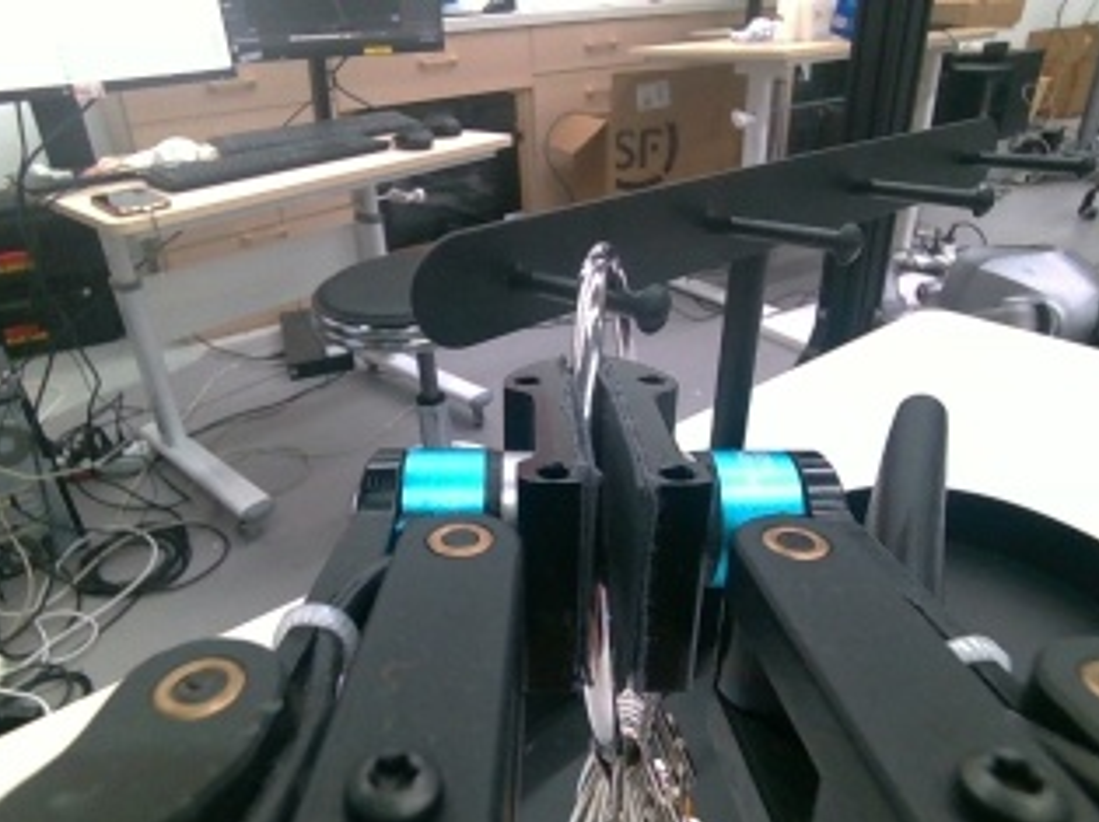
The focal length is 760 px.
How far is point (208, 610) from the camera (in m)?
1.298
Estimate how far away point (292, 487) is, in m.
1.609
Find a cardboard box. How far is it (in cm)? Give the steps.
Position in the image: (663, 138)
Endpoints: (552, 147), (730, 111)
Size in pixels = √((730 - 552)² + (147 - 111)²) = 182 px
True size ≈ 58.5 cm
Depth = focal length · true size / size in pixels = 760 · 58.5 / 182 = 244.3 cm
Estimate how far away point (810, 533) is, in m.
0.075
